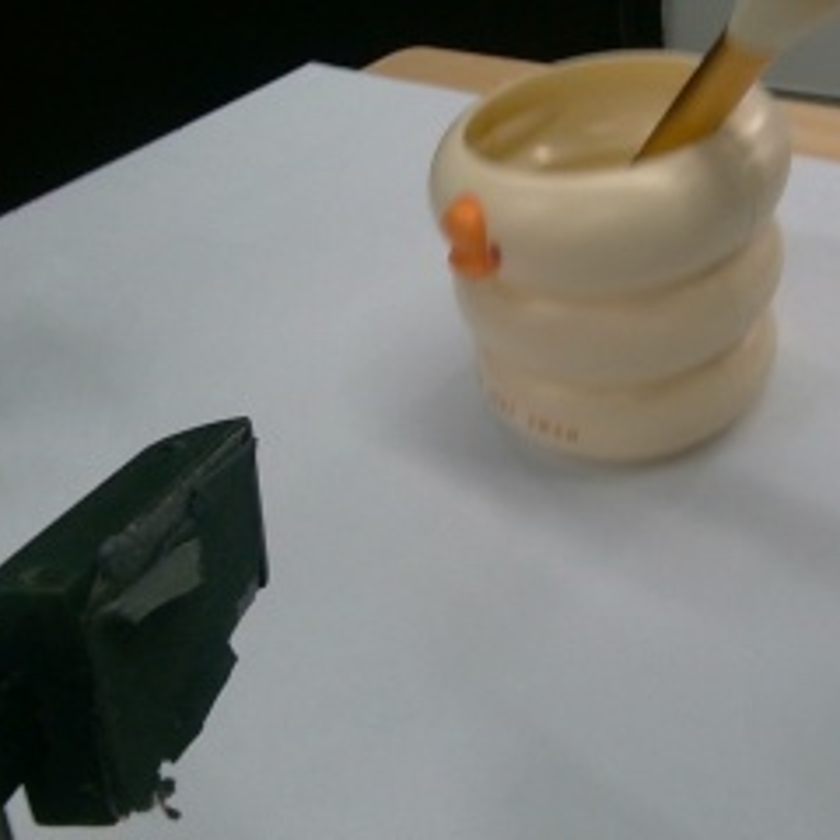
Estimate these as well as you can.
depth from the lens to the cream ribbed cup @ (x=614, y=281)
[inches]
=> Approximately 7.6 inches
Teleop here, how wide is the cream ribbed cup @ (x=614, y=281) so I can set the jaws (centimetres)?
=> Approximately 9.5 centimetres
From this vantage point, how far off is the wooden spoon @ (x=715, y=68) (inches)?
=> Approximately 6.8 inches
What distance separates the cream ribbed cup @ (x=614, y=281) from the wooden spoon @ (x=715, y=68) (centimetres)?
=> Approximately 5.4 centimetres
